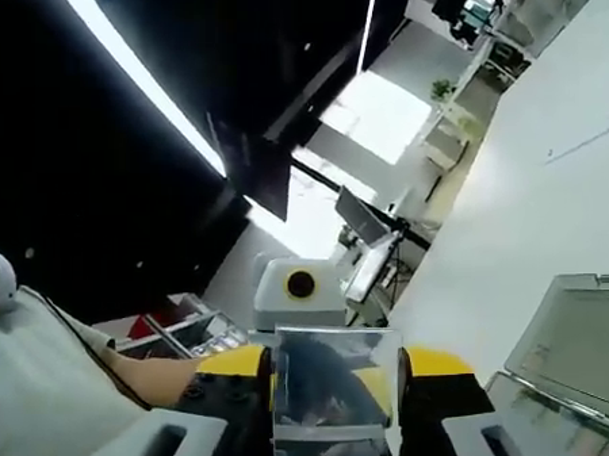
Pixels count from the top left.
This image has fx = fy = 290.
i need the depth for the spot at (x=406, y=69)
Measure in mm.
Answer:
4675 millimetres
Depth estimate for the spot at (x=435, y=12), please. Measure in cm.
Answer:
266.5 centimetres
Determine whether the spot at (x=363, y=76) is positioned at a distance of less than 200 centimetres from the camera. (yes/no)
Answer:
No
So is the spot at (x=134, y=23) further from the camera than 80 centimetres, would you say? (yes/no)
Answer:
Yes
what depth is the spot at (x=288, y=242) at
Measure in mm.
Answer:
4632 millimetres
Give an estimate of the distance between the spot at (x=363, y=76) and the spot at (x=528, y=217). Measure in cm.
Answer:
538.1 centimetres
